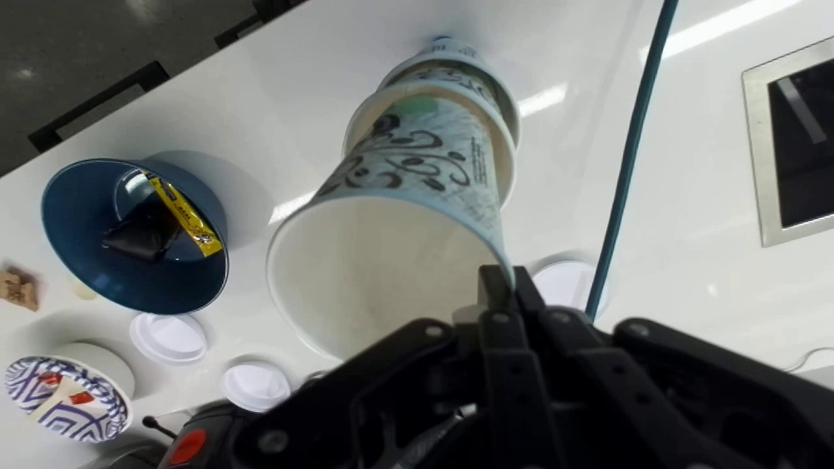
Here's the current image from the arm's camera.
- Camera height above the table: 0.44 m
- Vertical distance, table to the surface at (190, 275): 0.03 m
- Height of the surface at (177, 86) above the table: 0.00 m
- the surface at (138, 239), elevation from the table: 0.06 m
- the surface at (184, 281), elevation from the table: 0.04 m
